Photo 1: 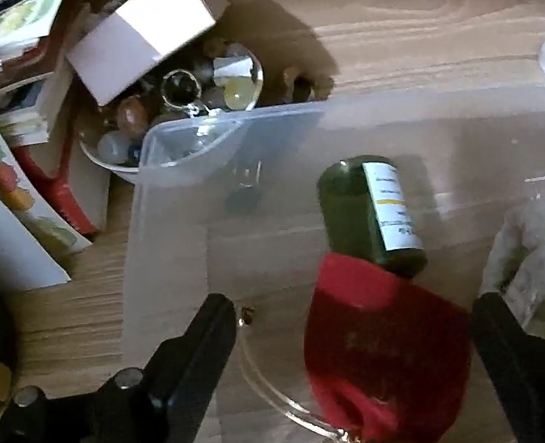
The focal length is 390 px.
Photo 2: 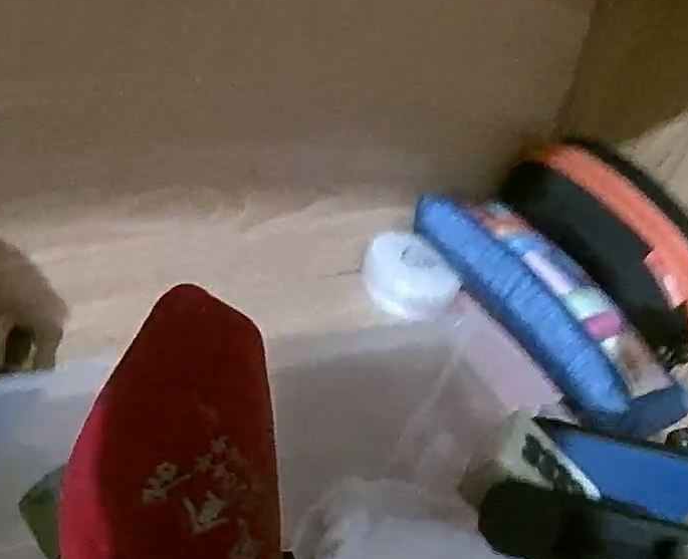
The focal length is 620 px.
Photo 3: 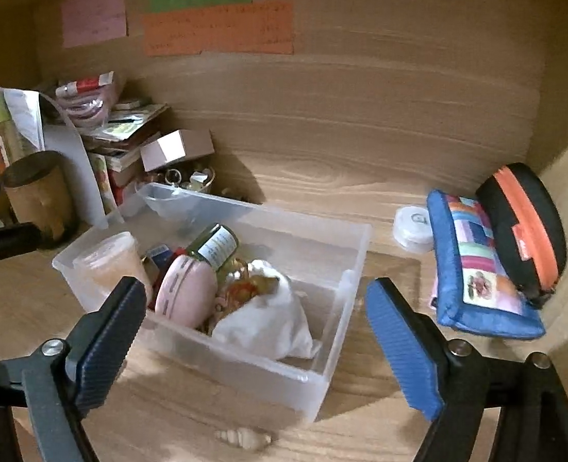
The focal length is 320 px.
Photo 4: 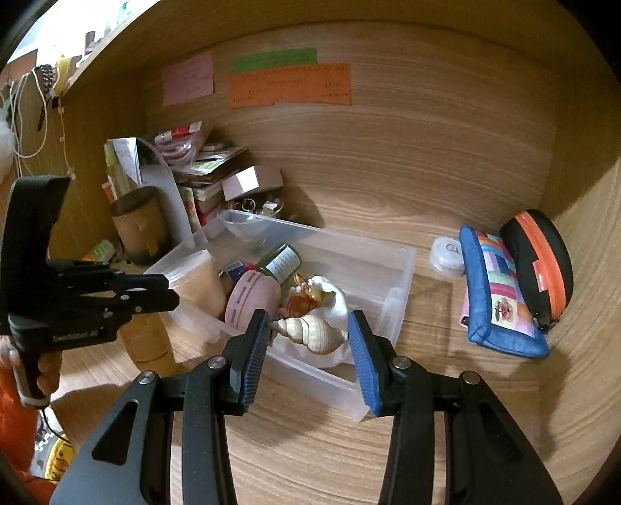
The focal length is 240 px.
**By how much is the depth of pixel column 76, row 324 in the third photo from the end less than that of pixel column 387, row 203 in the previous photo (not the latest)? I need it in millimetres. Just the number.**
114

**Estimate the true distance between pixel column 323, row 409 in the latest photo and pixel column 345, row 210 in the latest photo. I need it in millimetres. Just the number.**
293

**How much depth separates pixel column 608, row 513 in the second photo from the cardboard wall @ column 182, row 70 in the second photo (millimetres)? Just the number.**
153

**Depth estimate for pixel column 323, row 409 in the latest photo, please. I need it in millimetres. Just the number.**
185

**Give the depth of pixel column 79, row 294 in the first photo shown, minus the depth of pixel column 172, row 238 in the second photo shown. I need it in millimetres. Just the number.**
-110

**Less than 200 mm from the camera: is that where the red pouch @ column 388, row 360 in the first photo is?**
yes

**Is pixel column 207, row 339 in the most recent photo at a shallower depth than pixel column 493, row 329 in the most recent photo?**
no

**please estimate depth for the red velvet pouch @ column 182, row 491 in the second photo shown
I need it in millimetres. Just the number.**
81

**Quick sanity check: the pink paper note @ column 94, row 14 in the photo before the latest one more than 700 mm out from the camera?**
no

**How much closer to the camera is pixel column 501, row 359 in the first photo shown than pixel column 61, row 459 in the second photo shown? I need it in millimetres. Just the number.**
112

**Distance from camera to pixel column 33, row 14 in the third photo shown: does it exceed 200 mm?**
yes

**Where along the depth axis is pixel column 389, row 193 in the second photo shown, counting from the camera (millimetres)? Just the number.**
392

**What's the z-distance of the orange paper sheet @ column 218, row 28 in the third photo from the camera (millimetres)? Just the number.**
326

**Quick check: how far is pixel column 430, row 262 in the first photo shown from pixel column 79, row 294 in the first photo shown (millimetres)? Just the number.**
194

